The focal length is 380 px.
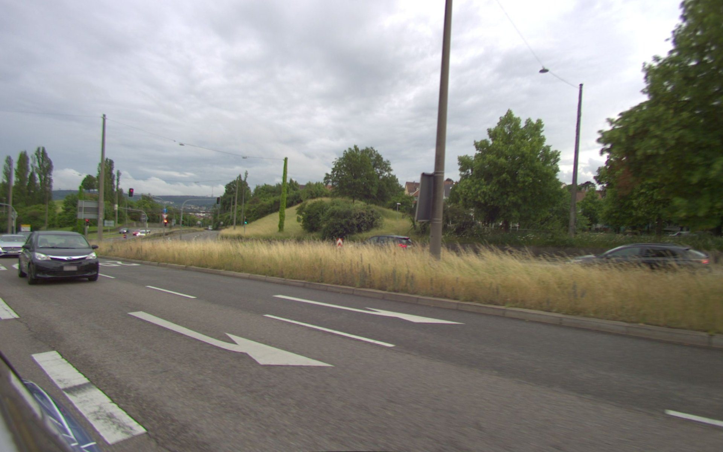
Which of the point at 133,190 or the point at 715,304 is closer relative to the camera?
the point at 715,304

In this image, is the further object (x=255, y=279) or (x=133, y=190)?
(x=133, y=190)

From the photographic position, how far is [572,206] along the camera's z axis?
92.3 feet

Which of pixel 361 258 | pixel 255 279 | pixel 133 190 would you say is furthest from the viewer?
pixel 133 190

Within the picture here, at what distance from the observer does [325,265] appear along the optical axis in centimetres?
1216

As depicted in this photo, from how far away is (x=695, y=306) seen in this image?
6.56 m

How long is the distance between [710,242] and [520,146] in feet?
40.5

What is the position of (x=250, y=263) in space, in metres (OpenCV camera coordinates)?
(-4.00, 1.42, 14.27)

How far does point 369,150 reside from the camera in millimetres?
66876

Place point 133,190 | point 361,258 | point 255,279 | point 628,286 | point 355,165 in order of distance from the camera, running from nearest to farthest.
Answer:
1. point 628,286
2. point 361,258
3. point 255,279
4. point 133,190
5. point 355,165

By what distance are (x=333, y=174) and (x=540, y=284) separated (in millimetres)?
56050

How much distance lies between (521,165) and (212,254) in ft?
75.0

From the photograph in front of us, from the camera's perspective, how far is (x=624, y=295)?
23.5 ft

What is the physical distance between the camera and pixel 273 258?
14461 millimetres

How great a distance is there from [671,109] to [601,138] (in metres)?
1.16

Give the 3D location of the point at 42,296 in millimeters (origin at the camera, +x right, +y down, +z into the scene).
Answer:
(-7373, 1635, 8842)

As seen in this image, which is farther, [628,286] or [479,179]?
[479,179]

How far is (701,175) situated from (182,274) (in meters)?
14.7

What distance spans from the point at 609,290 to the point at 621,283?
565 mm

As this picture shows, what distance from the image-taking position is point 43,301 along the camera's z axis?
26.5ft

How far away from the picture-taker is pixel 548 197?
29.1 m

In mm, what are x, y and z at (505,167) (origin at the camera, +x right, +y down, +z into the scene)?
(11282, -4183, 28426)

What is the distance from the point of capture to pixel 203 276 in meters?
13.5
